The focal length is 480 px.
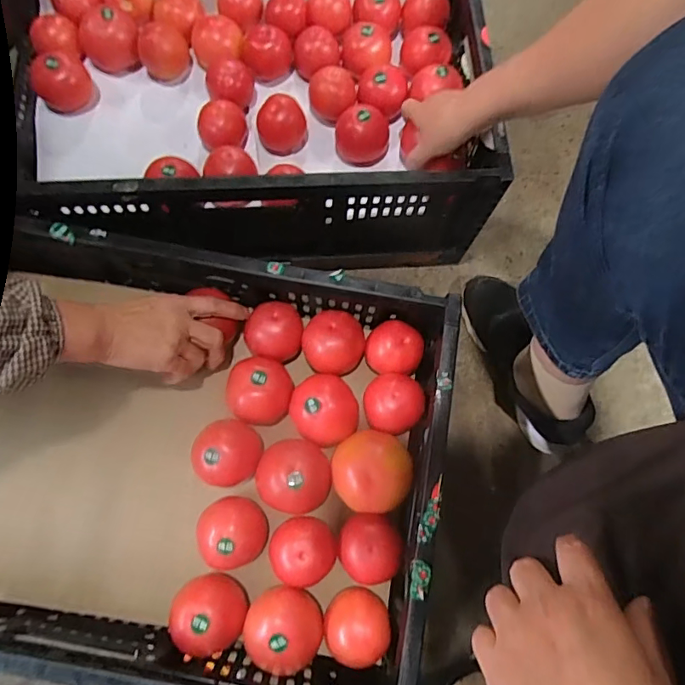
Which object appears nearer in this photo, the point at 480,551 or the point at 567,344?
the point at 567,344

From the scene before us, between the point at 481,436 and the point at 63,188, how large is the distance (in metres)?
0.596

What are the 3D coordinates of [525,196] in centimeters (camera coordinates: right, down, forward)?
(30.2, -24.1, 79.3)

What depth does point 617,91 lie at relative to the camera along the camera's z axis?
0.284 m

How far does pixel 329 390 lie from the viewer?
19.95 inches

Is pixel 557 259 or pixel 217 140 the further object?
pixel 217 140

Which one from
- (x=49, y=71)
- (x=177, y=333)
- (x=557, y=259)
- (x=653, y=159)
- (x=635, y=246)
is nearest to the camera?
(x=653, y=159)

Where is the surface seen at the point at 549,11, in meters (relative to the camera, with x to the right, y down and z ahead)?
(0.419, -0.670, 0.972)

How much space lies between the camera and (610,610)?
232 millimetres

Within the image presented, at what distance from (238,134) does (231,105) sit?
0.115 ft

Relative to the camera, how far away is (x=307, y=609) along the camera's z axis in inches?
18.09

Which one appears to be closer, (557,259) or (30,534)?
(557,259)

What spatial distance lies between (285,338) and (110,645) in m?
0.337

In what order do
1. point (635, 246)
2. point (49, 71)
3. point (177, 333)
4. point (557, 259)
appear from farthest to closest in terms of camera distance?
point (49, 71), point (177, 333), point (557, 259), point (635, 246)

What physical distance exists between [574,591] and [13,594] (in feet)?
1.748

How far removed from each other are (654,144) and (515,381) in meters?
0.380

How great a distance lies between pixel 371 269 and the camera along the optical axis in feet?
2.422

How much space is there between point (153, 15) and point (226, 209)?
0.333 metres

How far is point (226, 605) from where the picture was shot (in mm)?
456

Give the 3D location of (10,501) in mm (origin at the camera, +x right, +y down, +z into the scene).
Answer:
(-358, 172, 518)

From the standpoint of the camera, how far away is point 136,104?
66.4 centimetres

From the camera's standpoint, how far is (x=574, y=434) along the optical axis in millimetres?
622

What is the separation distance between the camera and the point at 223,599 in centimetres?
46.0
